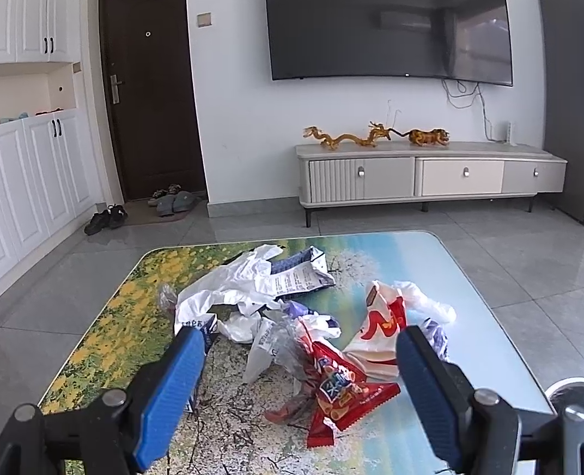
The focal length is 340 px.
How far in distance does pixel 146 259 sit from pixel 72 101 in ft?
7.977

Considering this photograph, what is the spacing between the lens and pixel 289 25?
1.590 m

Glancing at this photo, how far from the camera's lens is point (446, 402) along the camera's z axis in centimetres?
6.8

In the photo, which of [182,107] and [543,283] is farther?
[182,107]

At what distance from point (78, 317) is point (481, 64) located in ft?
8.516

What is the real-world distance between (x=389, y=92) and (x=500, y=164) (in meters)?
0.798

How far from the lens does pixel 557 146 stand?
172.9cm

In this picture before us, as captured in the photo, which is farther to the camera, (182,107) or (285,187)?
(182,107)

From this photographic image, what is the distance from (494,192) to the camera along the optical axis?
69.07 inches

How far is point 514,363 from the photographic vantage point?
297 mm

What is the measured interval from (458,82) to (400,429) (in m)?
2.119

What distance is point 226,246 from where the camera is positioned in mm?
643

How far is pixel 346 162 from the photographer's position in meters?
1.700

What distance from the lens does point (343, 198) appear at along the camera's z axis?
1.782 metres

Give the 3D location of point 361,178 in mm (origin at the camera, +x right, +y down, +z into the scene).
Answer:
(369, -314, 1738)

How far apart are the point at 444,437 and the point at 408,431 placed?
0.238 metres

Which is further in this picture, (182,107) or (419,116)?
(182,107)

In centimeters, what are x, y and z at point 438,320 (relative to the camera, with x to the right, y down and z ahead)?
(18.3, 10.4, 38.3)

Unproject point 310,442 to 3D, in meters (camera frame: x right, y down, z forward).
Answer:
(0.015, 0.180, 0.255)

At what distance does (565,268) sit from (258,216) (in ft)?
5.807

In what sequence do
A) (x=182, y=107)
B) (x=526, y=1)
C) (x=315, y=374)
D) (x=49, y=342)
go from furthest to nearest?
1. (x=182, y=107)
2. (x=526, y=1)
3. (x=49, y=342)
4. (x=315, y=374)

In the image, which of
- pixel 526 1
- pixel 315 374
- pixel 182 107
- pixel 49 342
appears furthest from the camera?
pixel 182 107

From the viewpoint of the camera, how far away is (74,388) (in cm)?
31.7
